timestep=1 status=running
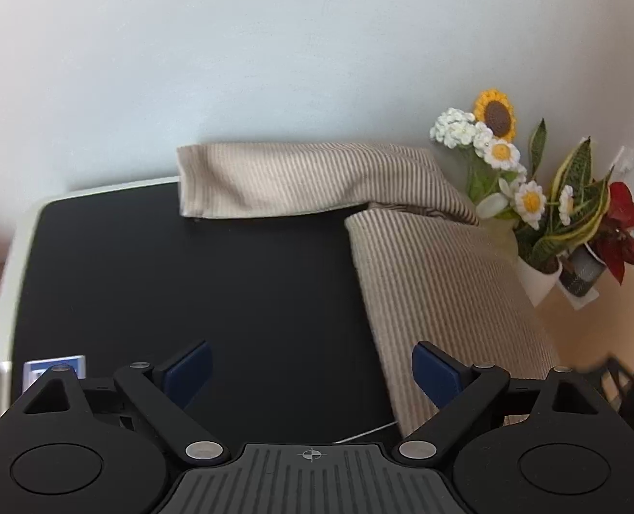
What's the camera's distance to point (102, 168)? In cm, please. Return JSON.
{"result_cm": 29.8}
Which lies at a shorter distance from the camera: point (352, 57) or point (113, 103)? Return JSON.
{"result": "point (113, 103)"}
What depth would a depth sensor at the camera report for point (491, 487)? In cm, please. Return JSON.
{"result_cm": 4.9}
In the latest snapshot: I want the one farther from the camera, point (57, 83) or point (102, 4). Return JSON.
{"result": "point (57, 83)"}
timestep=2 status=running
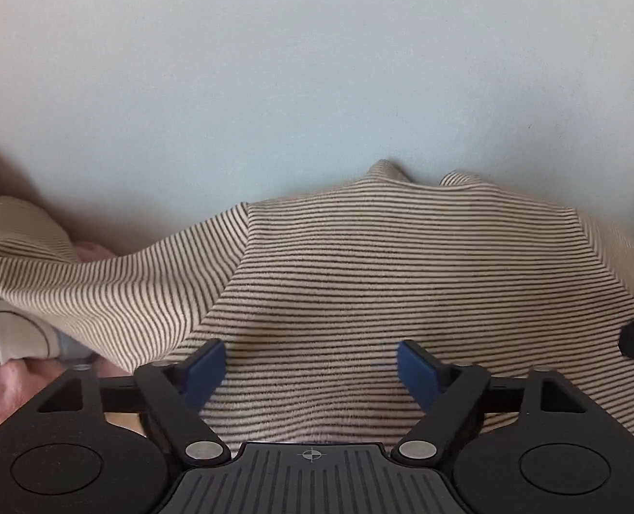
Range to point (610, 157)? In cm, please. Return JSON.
{"result_cm": 21.8}
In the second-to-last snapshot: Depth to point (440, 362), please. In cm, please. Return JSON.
{"result_cm": 11.3}
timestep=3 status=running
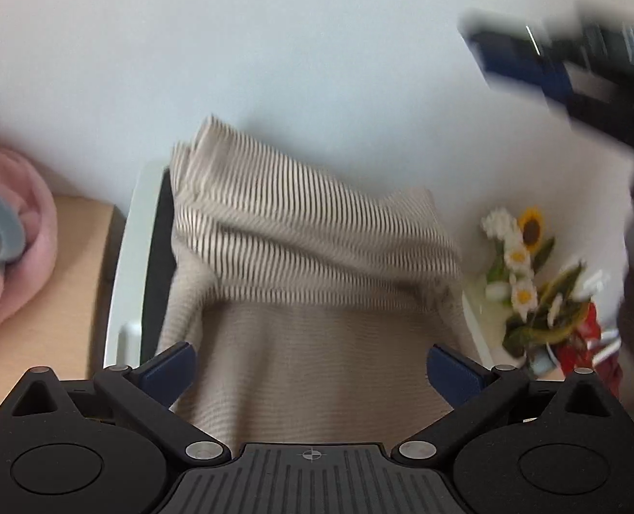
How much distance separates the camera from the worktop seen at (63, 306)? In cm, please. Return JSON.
{"result_cm": 30.8}
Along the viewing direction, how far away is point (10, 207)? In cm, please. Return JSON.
{"result_cm": 25.3}
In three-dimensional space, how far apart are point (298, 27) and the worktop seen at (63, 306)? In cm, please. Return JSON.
{"result_cm": 37.4}
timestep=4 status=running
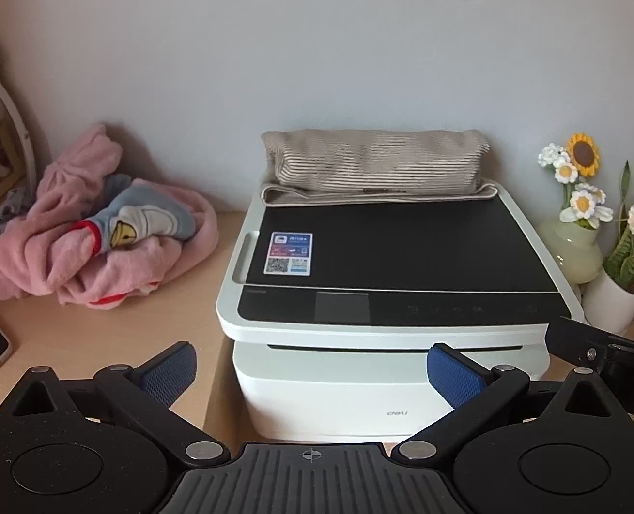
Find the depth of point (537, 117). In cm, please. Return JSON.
{"result_cm": 52.2}
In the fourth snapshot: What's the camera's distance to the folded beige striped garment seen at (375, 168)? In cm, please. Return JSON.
{"result_cm": 51.1}
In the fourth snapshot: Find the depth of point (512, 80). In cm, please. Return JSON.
{"result_cm": 48.9}
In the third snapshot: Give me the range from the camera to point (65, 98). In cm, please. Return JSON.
{"result_cm": 29.0}
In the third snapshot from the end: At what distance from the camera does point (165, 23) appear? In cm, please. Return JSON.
{"result_cm": 16.5}
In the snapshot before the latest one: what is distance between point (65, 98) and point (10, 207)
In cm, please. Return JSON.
{"result_cm": 13.2}
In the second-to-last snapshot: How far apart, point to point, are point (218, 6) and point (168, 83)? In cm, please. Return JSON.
{"result_cm": 9.7}
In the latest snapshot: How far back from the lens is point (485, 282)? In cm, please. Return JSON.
{"result_cm": 38.6}
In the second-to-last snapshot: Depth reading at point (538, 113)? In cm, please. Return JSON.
{"result_cm": 41.7}
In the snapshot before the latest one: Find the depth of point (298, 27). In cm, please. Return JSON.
{"result_cm": 30.5}
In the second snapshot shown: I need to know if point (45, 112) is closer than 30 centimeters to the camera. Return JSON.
{"result": true}
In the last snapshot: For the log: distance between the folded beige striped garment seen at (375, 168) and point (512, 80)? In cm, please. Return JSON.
{"result_cm": 30.0}
